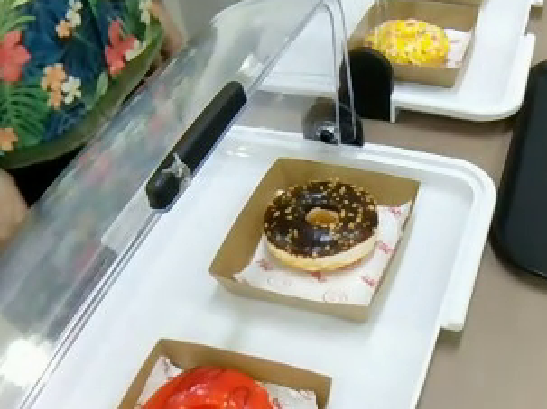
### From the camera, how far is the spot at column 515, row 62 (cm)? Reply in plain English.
The distance from the camera to the spot at column 515, row 62 is 68.0 cm.

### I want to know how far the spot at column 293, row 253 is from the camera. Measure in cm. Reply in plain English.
The depth of the spot at column 293, row 253 is 49.9 cm.

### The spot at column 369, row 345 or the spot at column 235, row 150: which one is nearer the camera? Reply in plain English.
Of the two, the spot at column 369, row 345 and the spot at column 235, row 150, the one nearest the camera is the spot at column 369, row 345.

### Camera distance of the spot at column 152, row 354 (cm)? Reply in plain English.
From the viewpoint of this photo, the spot at column 152, row 354 is 44.6 cm away.

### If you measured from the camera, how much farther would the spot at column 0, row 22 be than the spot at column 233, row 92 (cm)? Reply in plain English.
Behind the spot at column 233, row 92, at a greater camera distance, sits the spot at column 0, row 22, by 25.7 cm.

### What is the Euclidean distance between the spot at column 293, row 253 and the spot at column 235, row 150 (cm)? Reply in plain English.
The distance from the spot at column 293, row 253 to the spot at column 235, row 150 is 17.3 cm.

